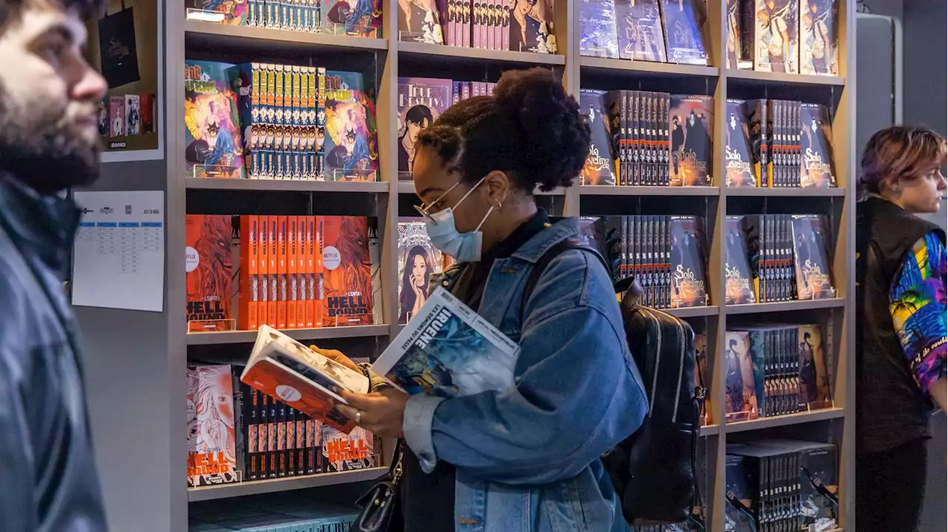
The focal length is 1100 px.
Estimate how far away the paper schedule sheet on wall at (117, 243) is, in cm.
245.7
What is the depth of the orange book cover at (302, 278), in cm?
289.5
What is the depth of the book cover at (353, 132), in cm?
295.7
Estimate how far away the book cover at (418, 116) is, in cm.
307.4
